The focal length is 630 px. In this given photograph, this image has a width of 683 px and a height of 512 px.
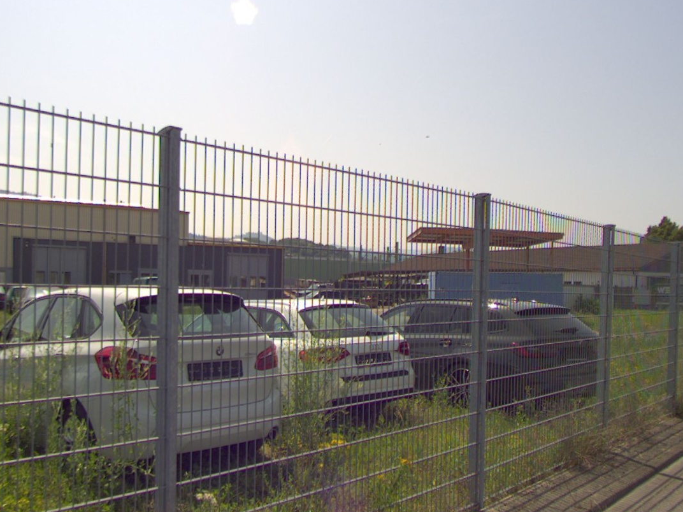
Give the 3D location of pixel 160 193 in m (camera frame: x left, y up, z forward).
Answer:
(0.74, 0.24, 2.52)

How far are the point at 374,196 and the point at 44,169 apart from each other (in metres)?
1.87

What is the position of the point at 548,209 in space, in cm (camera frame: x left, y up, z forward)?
(-159, 34, 518)

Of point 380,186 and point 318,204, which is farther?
point 380,186

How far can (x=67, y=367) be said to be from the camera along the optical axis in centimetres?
474

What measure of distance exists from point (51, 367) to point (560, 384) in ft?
13.8

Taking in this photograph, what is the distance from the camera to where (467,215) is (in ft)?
14.3

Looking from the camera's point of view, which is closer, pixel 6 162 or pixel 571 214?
pixel 6 162

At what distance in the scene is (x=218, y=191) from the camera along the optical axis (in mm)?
2751

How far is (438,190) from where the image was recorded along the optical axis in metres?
3.97

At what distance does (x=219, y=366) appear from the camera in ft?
16.0

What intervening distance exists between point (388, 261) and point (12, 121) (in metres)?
2.10

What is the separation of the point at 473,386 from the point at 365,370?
1.74 metres

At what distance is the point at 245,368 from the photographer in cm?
501

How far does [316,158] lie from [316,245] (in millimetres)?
413

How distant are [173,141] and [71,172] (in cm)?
46

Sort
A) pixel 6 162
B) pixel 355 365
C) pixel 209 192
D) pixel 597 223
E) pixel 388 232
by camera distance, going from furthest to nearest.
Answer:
pixel 355 365
pixel 597 223
pixel 388 232
pixel 209 192
pixel 6 162

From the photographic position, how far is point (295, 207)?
310 cm

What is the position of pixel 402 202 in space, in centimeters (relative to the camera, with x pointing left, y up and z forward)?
(-35, 30, 380)

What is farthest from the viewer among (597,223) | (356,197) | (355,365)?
(355,365)

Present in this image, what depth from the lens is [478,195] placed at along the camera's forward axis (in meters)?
4.32

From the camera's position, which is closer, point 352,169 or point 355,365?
point 352,169

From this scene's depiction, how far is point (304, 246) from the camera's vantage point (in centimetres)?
312
